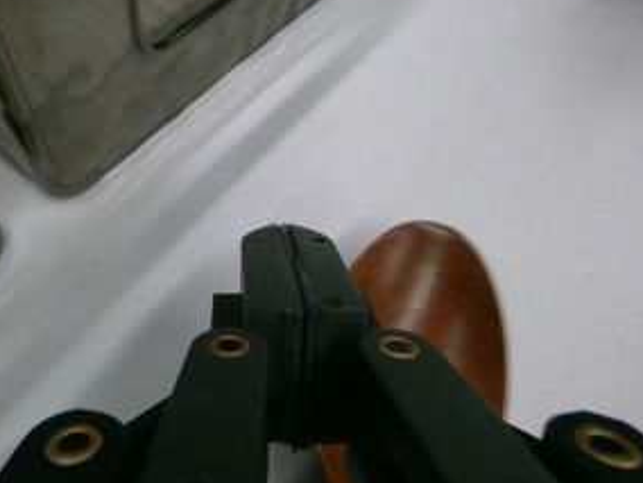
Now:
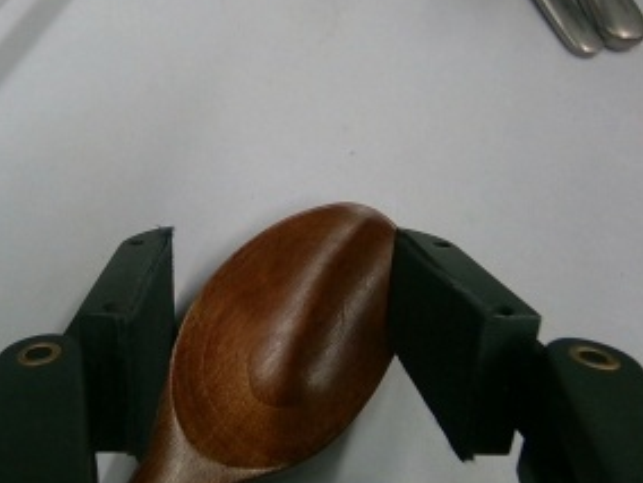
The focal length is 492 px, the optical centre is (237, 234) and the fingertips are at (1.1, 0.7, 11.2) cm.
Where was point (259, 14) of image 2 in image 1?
[511, 121]
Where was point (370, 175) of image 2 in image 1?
[607, 300]
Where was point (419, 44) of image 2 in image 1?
out of view
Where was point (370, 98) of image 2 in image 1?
[614, 223]
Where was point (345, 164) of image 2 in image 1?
[584, 283]
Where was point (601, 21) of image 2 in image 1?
out of view
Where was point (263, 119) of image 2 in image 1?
[507, 221]
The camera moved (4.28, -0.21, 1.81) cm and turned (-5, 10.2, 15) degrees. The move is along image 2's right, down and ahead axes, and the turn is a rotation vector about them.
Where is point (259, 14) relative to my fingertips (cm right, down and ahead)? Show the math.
Match in image 1: (511, 121)
Lens distortion: small
With the camera's turn undone = (511, 121) rotated by (5, -10.2, -15) degrees = (371, 31)
Disparity in x = 371 - 259 = 112 px
Pixels from centre = 371 - 237 = 134 px
Depth = (focal length * move right - pixels from centre * move ahead) / disparity = (492 * 4.28 - 134 * 1.81) / 112 = (2105.76 - 242.54) / 112 = 1863.22 / 112 = 16.6 cm
Right of the camera = (x - centre x) * depth / focal length = (259 - 237) * 16.6 / 492 = 0.7 cm
Down from the camera = (y - centre y) * depth / focal length = (14 - 234) * 16.6 / 492 = -7.4 cm
Offset = (right, down, depth) - fingertips = (0.7, -7.4, 16.6) - (1.1, 0.7, 11.2) = (-0.4, -8.1, 5.4) cm
If I closed now, would that point be between the fingertips? no
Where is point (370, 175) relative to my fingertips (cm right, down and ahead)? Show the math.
Match in image 1: (607, 300)
Lens distortion: small
With the camera's turn undone = (607, 300) rotated by (5, -10.2, -15) degrees = (484, 176)
Disparity in x = 484 - 370 = 114 px
Pixels from centre = 484 - 237 = 247 px
Depth = (focal length * move right - pixels from centre * move ahead) / disparity = (492 * 4.28 - 247 * 1.81) / 114 = (2105.76 - 447.07) / 114 = 1658.69 / 114 = 14.5 cm
Right of the camera = (x - centre x) * depth / focal length = (370 - 237) * 14.5 / 492 = 3.9 cm
Down from the camera = (y - centre y) * depth / focal length = (175 - 234) * 14.5 / 492 = -1.7 cm
Offset = (right, down, depth) - fingertips = (3.9, -1.7, 14.5) - (1.1, 0.7, 11.2) = (2.8, -2.4, 3.3) cm
If I closed now, would that point be between the fingertips? no
